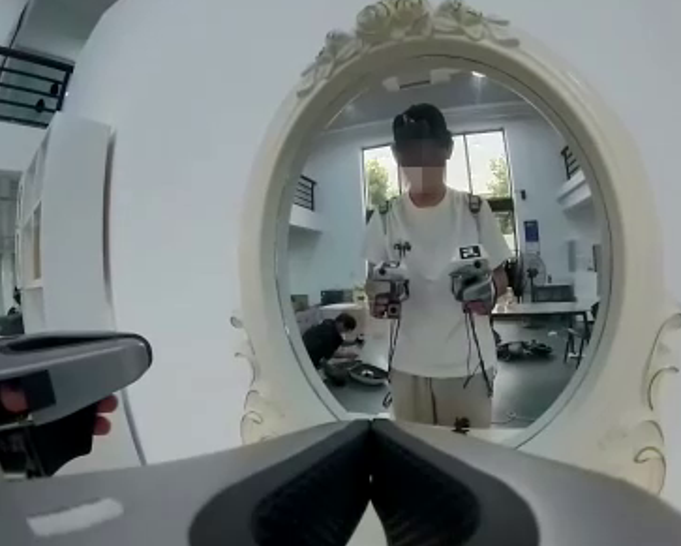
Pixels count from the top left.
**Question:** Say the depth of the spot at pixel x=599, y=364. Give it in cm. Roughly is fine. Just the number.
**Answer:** 23

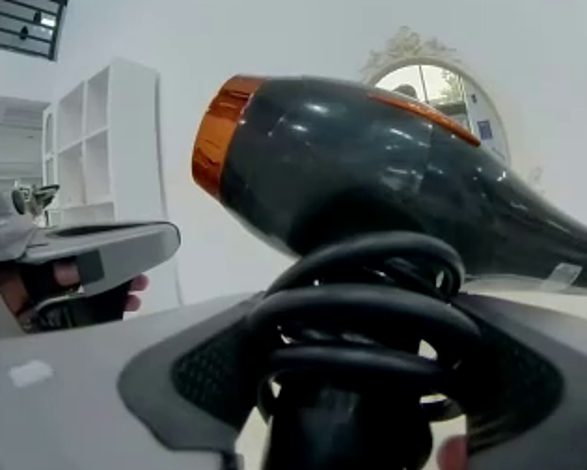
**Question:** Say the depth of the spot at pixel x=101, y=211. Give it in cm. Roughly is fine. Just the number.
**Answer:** 134

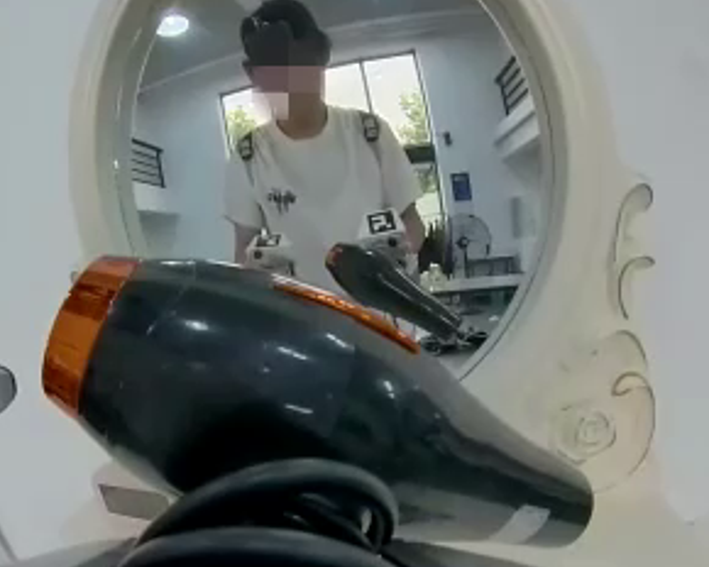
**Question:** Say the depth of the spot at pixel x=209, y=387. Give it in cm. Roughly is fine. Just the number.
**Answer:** 8

